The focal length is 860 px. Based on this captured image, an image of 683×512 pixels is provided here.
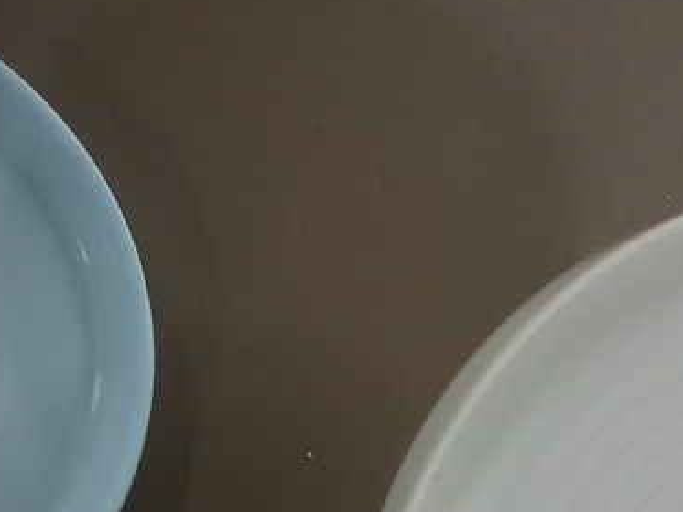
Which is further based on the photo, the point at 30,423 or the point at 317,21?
the point at 317,21

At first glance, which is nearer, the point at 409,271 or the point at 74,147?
the point at 74,147

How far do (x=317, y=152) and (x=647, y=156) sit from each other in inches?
5.00

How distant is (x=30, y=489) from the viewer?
229mm

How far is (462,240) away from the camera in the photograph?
289 mm

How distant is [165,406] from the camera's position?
253mm

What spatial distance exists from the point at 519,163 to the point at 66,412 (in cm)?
16.7

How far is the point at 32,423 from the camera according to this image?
0.230 metres

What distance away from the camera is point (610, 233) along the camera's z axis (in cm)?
31.1

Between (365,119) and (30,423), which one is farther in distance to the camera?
(365,119)

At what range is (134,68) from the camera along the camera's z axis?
0.244 m

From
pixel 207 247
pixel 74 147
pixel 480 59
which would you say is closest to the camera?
pixel 74 147

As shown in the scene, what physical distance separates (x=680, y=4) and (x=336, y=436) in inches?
7.77

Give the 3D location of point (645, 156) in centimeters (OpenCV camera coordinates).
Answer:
(10.9, -3.6, 31.7)

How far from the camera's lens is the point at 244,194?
25.9 centimetres

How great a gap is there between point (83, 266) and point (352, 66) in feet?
0.342

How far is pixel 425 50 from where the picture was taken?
0.280 meters

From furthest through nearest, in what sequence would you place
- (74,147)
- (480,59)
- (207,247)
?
(480,59)
(207,247)
(74,147)

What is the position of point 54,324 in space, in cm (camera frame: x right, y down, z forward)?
(-7.8, 1.9, 23.0)

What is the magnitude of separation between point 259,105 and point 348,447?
0.366ft

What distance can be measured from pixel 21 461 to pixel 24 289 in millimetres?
47

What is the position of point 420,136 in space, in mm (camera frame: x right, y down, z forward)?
(25, -39, 281)

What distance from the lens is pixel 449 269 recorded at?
28.8 centimetres
